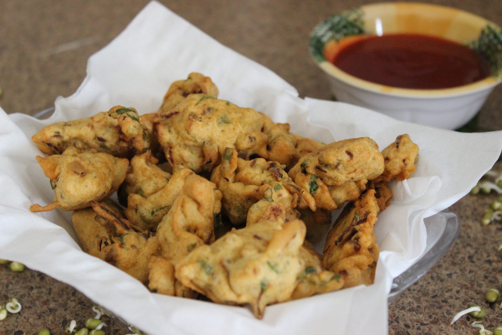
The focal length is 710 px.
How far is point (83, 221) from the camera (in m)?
0.316
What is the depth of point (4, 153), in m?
0.330
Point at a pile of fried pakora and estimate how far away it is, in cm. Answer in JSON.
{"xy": [220, 196], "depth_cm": 30.8}
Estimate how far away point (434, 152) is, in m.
0.333
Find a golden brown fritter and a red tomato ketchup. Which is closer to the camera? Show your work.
Golden brown fritter: pixel (247, 266), depth ~ 26.4 cm
Red tomato ketchup: pixel (411, 62), depth ~ 43.3 cm
Compare the depths: 26.4 < 43.3
Answer: golden brown fritter
